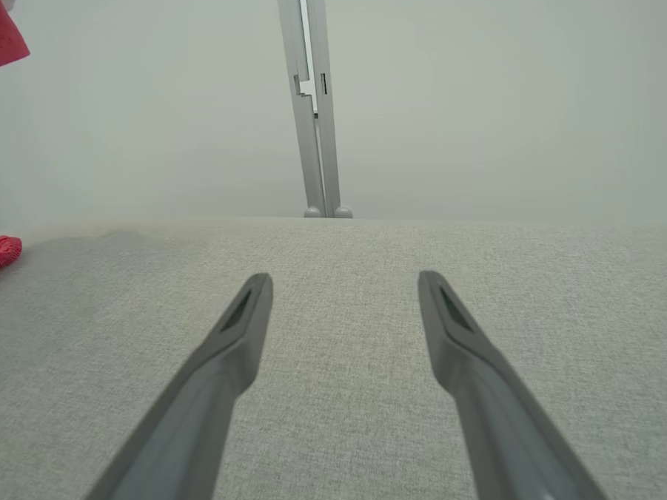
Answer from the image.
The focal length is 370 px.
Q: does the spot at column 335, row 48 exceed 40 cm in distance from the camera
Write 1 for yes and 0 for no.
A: 1
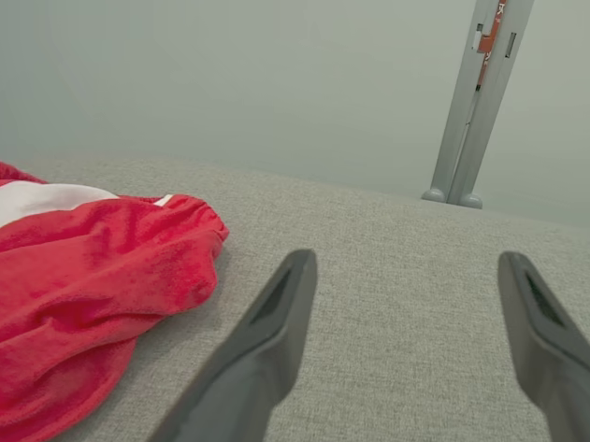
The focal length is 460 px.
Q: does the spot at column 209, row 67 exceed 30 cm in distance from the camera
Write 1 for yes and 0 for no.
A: 1
